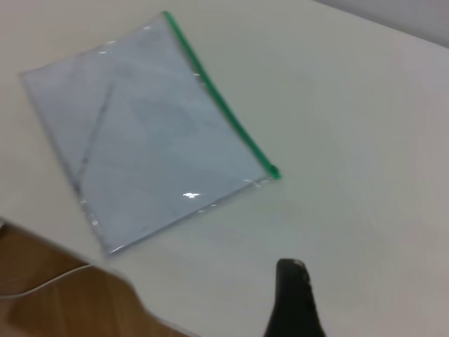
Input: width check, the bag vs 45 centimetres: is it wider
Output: No
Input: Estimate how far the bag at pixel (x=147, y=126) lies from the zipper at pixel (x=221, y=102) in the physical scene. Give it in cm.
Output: 11.0 centimetres
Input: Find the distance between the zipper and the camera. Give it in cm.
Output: 60.1 centimetres
